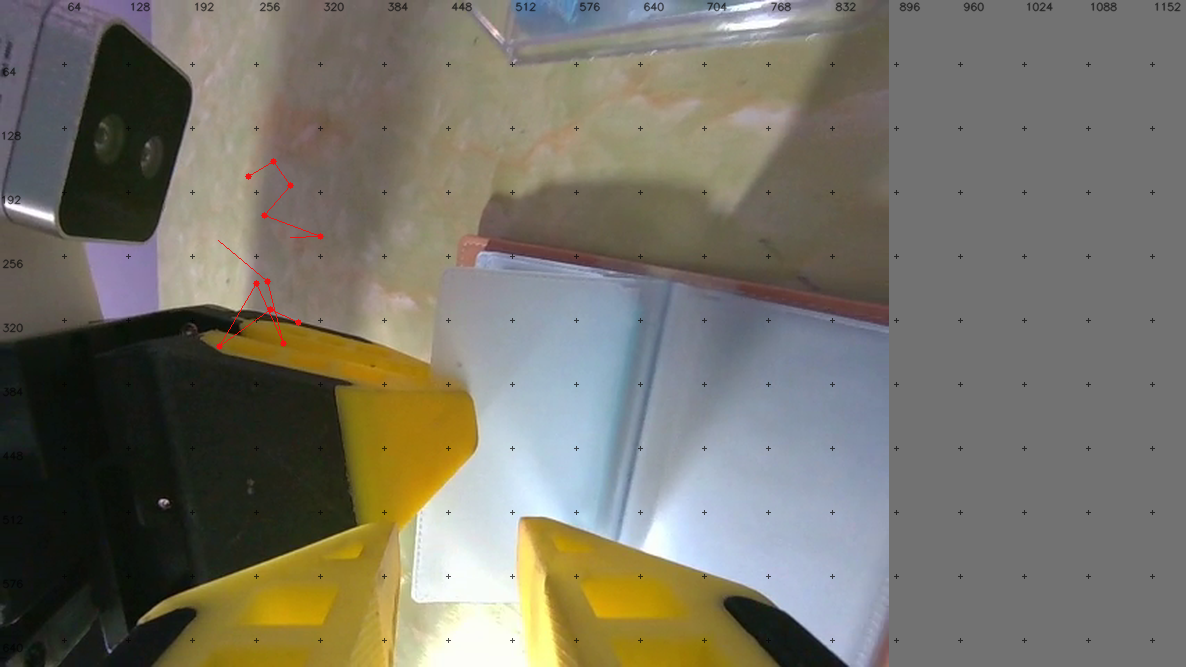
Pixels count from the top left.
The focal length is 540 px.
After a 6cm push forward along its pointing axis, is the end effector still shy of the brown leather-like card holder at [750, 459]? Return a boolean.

false

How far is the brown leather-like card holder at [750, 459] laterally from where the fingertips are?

7.0cm right to line up with the brown leather-like card holder at [750, 459].

